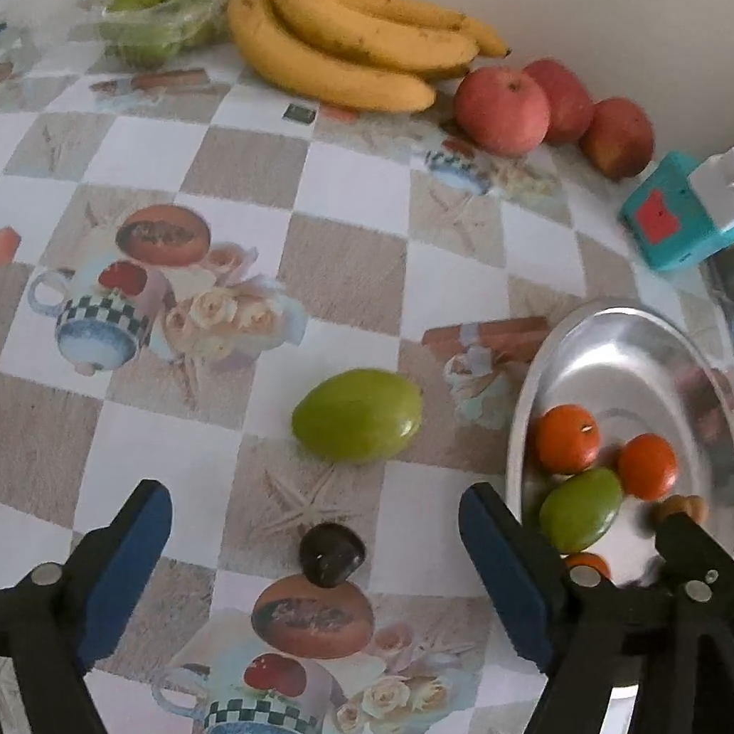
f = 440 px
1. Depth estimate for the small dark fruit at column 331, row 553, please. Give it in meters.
Looks like 0.157 meters.
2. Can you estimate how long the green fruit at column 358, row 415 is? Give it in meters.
close to 0.052 meters
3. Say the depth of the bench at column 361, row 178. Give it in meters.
Estimated at 0.243 meters.
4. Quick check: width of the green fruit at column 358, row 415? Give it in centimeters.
Probably around 3.7 centimeters.
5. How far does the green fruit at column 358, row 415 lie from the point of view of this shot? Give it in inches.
Its depth is about 6.5 inches.
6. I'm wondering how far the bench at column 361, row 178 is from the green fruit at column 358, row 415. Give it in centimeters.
Around 15.2 centimeters.
